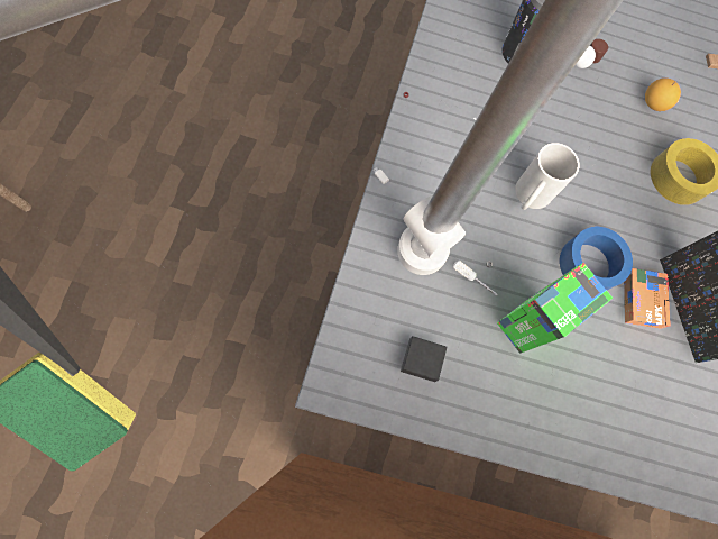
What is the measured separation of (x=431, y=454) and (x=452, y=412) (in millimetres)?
777

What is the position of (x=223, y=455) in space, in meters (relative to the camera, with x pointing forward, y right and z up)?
(1.411, -0.378, -0.529)

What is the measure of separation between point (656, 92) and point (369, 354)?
2.416 ft

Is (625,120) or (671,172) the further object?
(625,120)

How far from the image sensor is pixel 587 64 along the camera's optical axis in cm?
90.9

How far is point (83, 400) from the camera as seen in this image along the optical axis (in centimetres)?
42.0

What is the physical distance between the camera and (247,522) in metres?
0.47

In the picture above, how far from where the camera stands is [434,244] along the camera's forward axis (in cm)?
66.7

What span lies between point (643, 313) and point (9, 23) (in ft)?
2.77

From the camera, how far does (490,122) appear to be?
1.497 feet

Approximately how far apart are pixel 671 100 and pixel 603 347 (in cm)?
50.1

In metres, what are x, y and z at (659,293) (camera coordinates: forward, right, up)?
(0.770, 0.510, -0.041)

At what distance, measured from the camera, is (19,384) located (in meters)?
0.41

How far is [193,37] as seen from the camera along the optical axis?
1835mm

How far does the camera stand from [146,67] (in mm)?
1786

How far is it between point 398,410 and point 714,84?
0.93 m

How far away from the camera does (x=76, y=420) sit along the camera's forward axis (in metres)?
0.43

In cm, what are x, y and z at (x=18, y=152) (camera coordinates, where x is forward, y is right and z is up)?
(166.8, -109.3, 37.9)

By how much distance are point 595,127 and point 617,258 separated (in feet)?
0.92
